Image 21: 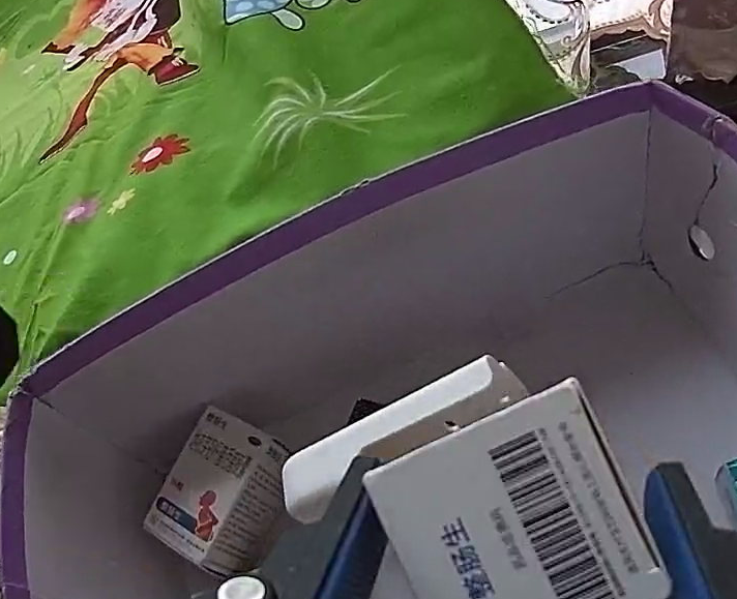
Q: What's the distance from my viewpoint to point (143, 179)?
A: Around 30 cm.
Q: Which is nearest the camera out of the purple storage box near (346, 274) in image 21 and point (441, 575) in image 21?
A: It looks like point (441, 575) in image 21 is nearer.
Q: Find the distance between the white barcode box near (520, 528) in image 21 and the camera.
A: It's about 9 cm away.
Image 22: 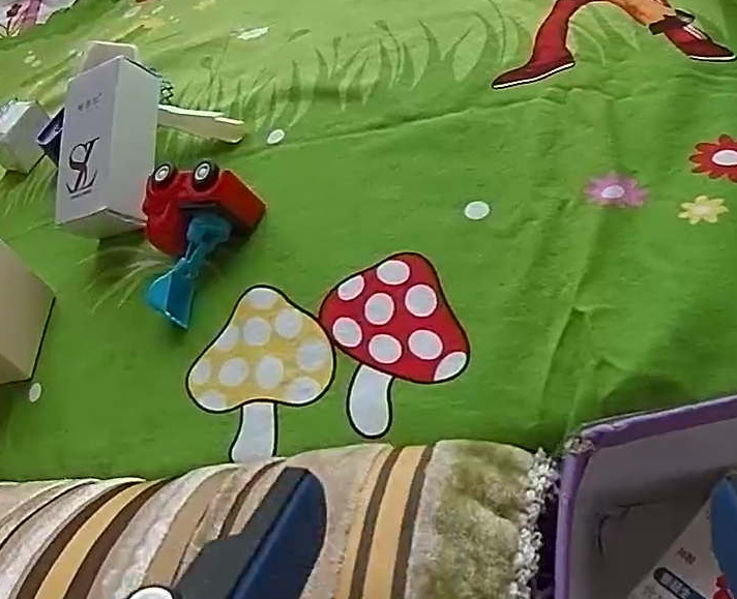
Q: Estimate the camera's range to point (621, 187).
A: Roughly 23 cm.
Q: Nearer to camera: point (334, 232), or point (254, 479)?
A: Point (254, 479).
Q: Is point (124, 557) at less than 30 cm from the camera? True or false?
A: True.
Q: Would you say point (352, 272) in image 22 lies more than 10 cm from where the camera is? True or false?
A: True.
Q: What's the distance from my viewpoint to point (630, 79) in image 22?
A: Close to 26 cm.
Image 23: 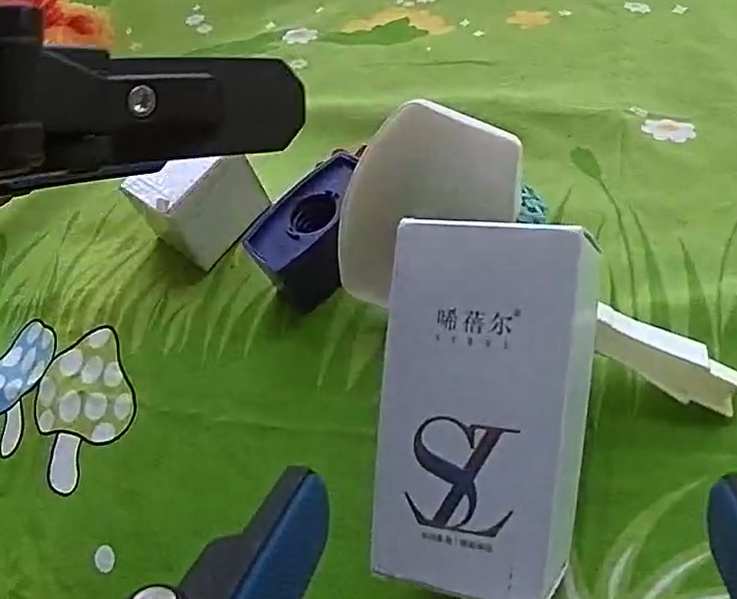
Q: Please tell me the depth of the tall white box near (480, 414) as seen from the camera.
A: The tall white box near (480, 414) sits about 13 cm away.
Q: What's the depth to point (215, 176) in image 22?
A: I'd estimate 26 cm.
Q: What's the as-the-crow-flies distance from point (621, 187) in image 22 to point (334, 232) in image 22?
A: The distance is about 12 cm.
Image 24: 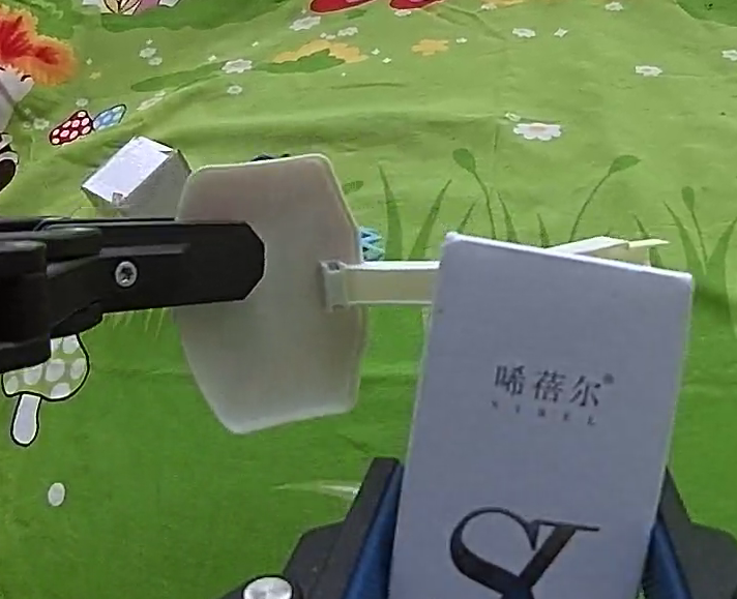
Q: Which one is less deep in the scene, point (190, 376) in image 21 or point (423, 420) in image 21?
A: I'd say point (423, 420) in image 21.
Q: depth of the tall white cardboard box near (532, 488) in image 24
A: 9 cm.
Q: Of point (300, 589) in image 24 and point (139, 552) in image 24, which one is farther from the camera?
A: Probably point (139, 552) in image 24.
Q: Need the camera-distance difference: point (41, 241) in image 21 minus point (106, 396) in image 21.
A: 4 cm, approximately.
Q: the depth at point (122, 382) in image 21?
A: That's 26 cm.
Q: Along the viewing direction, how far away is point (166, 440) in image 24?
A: The camera is 23 cm from point (166, 440) in image 24.
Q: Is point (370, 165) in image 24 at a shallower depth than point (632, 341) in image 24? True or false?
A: False.
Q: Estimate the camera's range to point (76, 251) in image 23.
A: Looks like 29 cm.
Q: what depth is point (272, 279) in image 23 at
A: About 22 cm.
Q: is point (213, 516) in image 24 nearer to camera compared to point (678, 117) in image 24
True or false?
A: True.
